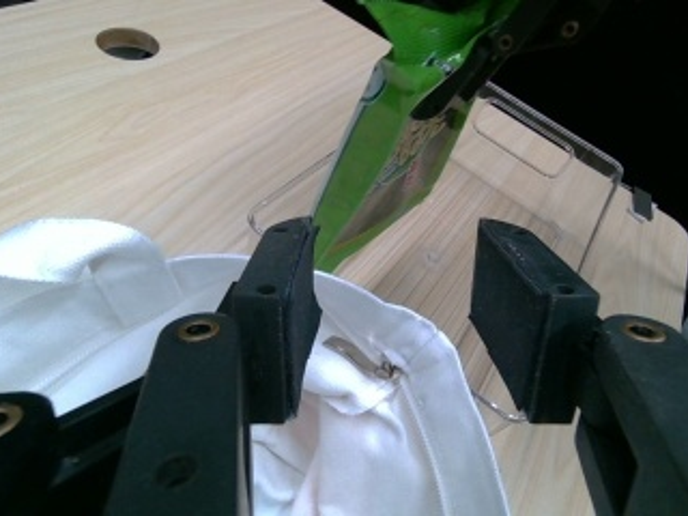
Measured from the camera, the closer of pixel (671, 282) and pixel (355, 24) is pixel (671, 282).
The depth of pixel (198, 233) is 12.0 in.
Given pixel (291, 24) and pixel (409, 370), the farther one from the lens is pixel (291, 24).
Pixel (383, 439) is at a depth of 7.4 in.
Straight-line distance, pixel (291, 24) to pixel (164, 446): 20.7 in.
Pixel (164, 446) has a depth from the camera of 2.1 in.
